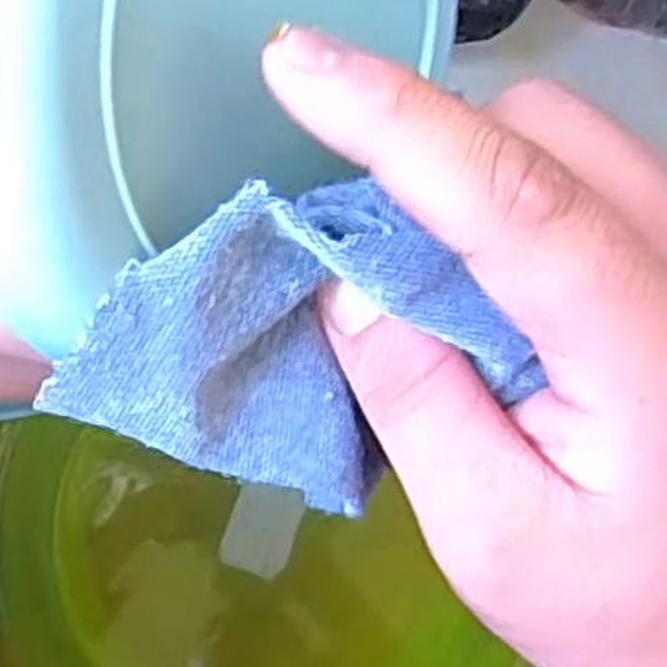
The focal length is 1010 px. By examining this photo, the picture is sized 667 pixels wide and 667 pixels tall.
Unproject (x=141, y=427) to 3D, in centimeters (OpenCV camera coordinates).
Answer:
(-3.7, 1.8, 18.9)

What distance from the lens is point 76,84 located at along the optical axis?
0.511ft

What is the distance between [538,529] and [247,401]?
5.9 cm

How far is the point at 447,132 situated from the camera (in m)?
0.158

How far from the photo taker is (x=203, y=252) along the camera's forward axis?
17.4cm

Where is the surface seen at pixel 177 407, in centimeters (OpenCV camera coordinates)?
(-2.9, 1.4, 18.7)

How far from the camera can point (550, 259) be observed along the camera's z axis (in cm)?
16.1

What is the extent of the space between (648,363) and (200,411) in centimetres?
7.9

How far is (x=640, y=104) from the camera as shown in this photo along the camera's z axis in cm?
56.1

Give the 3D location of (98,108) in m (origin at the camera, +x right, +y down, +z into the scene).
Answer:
(-0.038, -0.036, 0.160)

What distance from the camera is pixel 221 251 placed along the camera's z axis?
175 mm

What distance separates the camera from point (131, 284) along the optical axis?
0.175 m

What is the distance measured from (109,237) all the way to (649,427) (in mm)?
96

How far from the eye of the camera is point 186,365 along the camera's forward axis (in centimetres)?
18.2

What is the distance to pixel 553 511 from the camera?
0.181 metres

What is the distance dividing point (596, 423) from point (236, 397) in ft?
0.219

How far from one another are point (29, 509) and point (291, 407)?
1.596 feet
